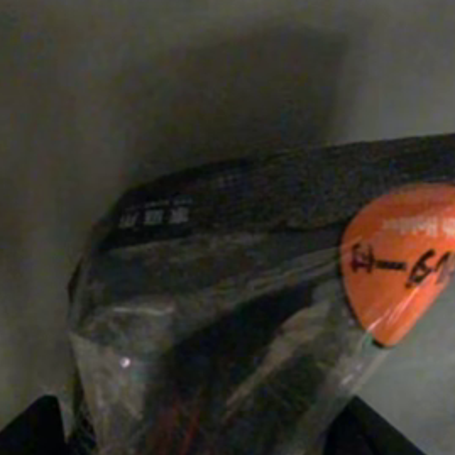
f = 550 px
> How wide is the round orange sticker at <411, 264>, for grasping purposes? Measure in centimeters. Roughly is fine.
About 2 cm.
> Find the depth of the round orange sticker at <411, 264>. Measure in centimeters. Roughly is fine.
About 6 cm.
